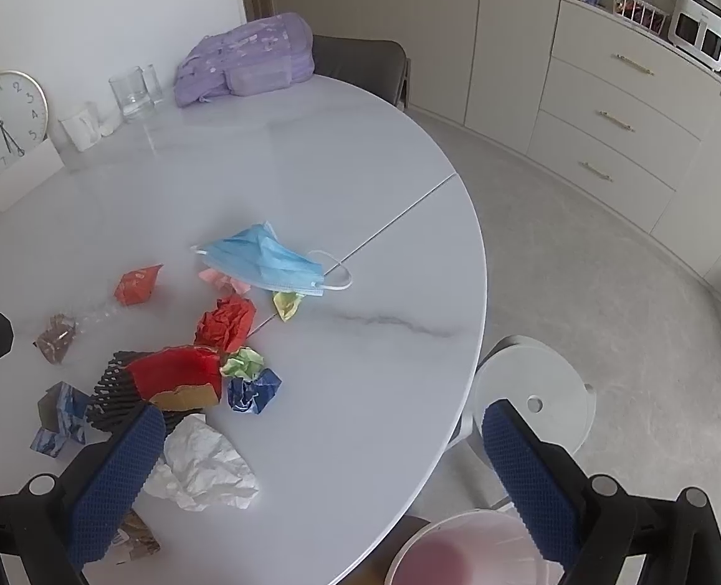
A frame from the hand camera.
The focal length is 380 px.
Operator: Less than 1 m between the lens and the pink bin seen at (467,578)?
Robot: yes
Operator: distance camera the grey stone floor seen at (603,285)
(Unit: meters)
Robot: 1.402
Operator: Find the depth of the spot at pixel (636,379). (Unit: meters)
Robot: 1.146
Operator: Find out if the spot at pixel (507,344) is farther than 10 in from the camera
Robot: yes
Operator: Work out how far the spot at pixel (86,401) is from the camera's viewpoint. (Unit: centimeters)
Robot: 33.9
